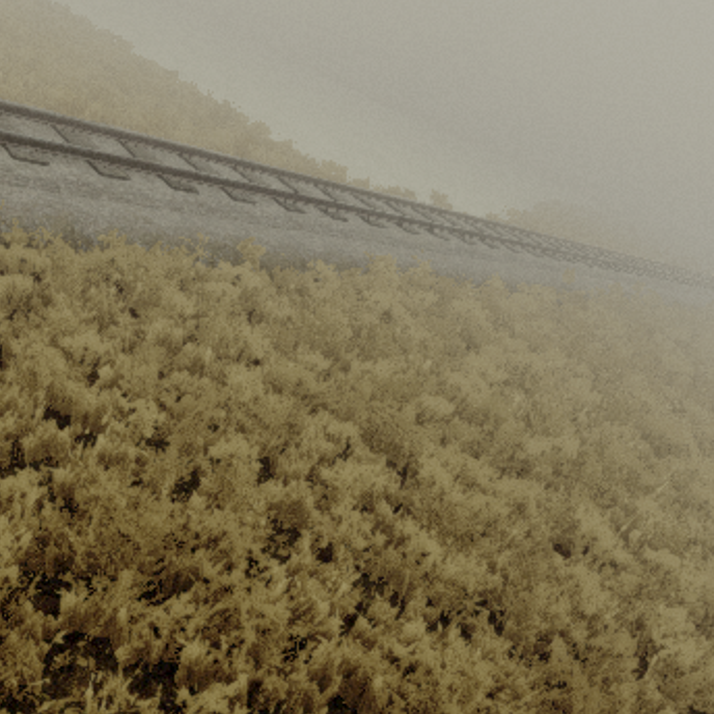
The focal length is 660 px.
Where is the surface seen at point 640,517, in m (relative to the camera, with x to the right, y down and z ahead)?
(3.34, 1.89, 7.97)

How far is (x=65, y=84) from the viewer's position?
52.0 ft

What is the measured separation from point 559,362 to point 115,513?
30.0ft

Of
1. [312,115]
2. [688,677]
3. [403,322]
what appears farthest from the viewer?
[312,115]

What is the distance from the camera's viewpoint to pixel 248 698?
4225mm

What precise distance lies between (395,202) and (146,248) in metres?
9.66

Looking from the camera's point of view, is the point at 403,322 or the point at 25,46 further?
the point at 25,46

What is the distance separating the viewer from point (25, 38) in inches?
687

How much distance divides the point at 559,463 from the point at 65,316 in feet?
20.2

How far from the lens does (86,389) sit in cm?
570

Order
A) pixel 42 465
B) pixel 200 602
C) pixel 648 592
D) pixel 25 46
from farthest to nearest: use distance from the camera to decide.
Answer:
1. pixel 25 46
2. pixel 648 592
3. pixel 42 465
4. pixel 200 602

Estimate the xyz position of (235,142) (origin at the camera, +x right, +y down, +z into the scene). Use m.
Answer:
(-2.98, -5.27, 16.08)

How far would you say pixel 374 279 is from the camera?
1104 cm

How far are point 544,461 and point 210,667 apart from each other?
5.20 m

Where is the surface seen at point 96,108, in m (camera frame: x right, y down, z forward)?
(-5.22, -4.98, 13.08)

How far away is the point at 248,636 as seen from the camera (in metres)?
4.08

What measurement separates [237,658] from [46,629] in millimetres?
1148

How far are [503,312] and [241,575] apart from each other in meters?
10.7

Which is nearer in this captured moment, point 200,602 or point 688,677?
point 200,602

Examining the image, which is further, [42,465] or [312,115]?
[312,115]

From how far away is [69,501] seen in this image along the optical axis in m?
5.00
